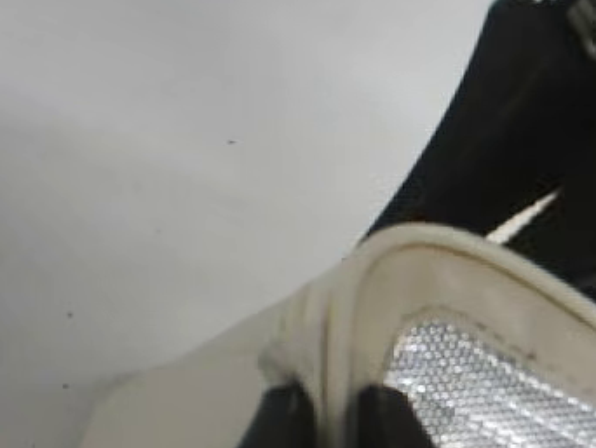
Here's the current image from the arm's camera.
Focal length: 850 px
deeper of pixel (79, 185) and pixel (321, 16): pixel (321, 16)
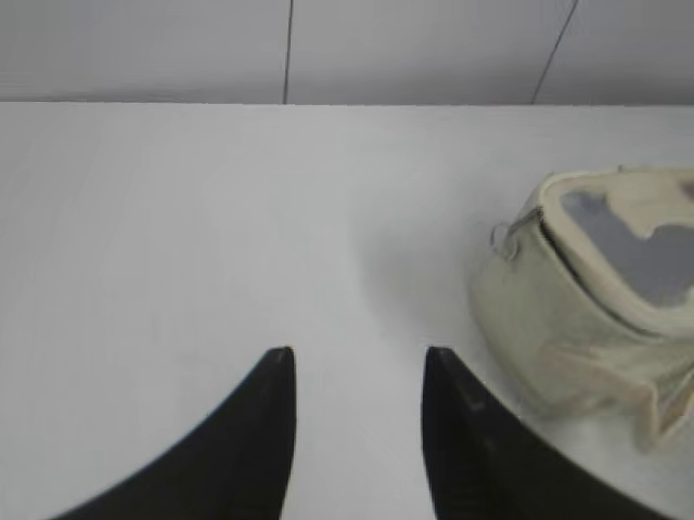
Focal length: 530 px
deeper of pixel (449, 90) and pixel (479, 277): pixel (449, 90)
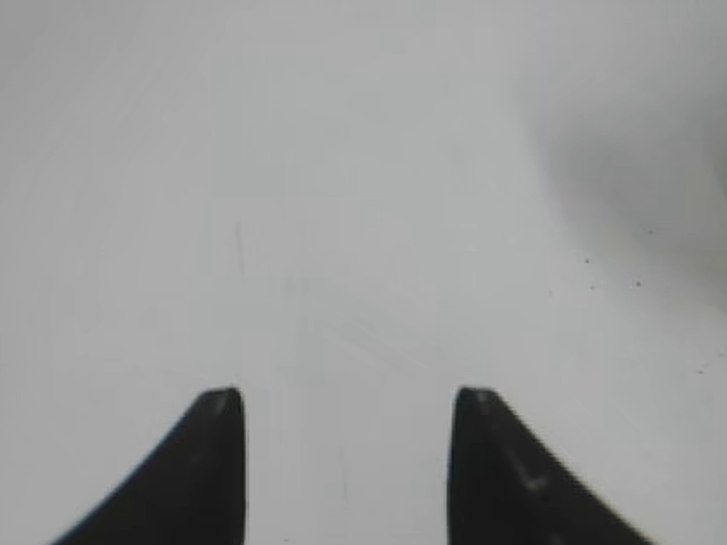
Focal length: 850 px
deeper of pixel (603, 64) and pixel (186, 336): pixel (603, 64)
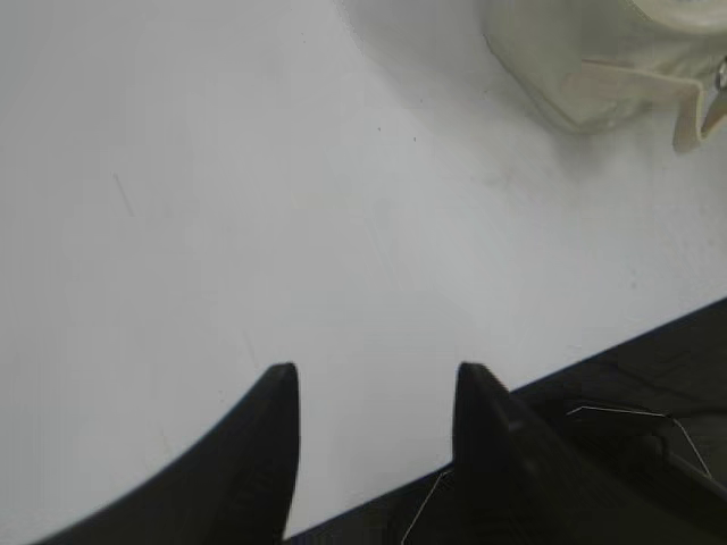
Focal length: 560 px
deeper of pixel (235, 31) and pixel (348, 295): pixel (235, 31)
